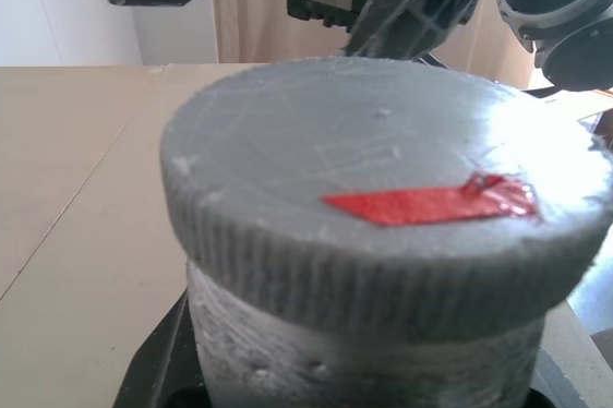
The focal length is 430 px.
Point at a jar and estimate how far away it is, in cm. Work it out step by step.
Pixel: (370, 392)
Opposite edges: (178, 239), (580, 279)
Apparent size = sqrt((580 - 178)**2 + (279 - 239)**2) = 404 px
Physical size ~ 5.1 cm
Distance = focal length * physical size / apparent size = 430 * 5.1 / 404 = 5.4 cm
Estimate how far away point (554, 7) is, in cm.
24.7
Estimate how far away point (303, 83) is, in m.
0.066
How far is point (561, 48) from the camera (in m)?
0.266
